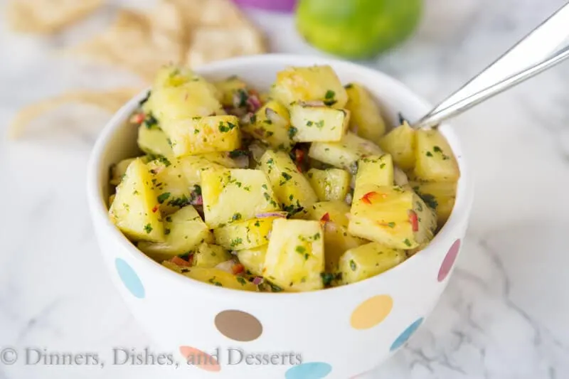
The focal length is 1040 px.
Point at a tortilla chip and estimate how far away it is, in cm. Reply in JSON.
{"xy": [73, 96], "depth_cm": 48.3}
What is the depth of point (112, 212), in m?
0.337
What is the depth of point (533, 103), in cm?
50.3
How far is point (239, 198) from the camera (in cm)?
33.3
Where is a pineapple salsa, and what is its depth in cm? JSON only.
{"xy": [279, 182], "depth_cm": 34.1}
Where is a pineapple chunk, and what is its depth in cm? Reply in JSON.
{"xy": [213, 276], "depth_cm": 31.9}
